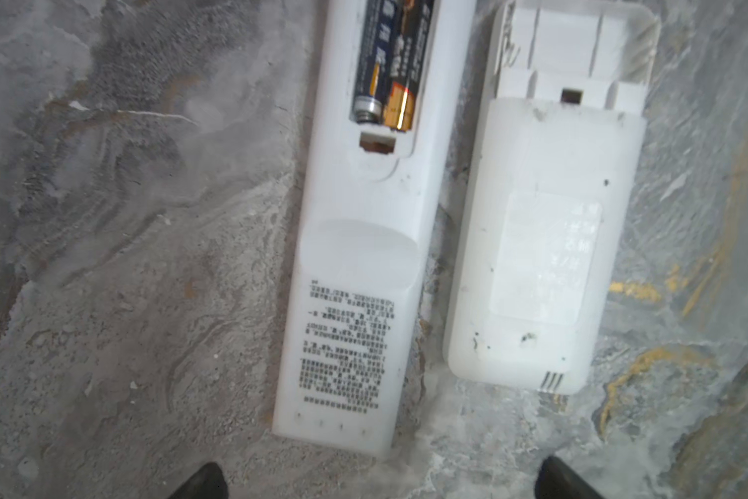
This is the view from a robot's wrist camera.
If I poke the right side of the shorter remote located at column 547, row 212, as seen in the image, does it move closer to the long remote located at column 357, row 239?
yes
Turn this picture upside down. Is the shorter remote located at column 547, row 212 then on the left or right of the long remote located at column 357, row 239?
left
